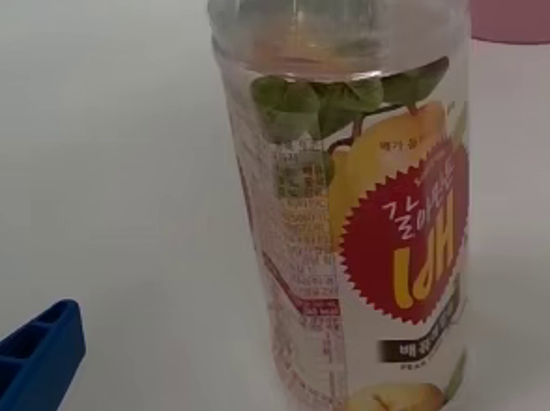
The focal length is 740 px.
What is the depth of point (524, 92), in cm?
42.2
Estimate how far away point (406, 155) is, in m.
0.183
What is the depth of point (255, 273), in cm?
31.3
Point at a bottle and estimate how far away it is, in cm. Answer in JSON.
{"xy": [341, 40], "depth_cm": 16.7}
